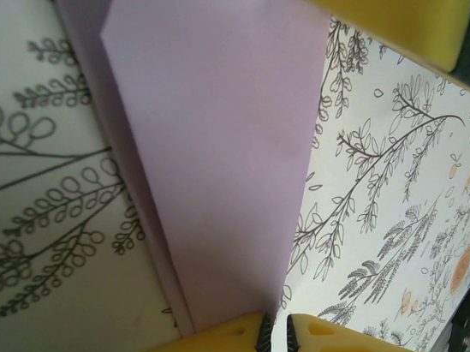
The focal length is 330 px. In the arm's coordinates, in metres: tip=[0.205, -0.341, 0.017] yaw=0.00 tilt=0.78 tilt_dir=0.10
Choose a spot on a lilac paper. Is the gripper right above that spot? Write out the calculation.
Lilac paper: at (219, 77)
Spot straight below the gripper: (273, 325)
Error right in the image ≈ -0.013 m
Error up in the image ≈ 0.066 m
Image right, in the arm's axes = (cos(yaw), sin(yaw)) = (cos(0.00), sin(0.00)) = (1.000, 0.000)
Image up, in the arm's axes = (-sin(yaw), cos(yaw)) = (0.000, 1.000)
Move = error right × image right + error up × image up = -0.013 × (1.000, 0.000) + 0.066 × (0.000, 1.000) = (-0.013, 0.066) m
Target = tip + move = (0.205, -0.341) + (-0.013, 0.066) = (0.192, -0.275) m
Length of the move = √((-0.013)² + 0.066²) = 0.067 m
Lined up (within 0.02 m)? 0.067 ≥ 0.02, so no
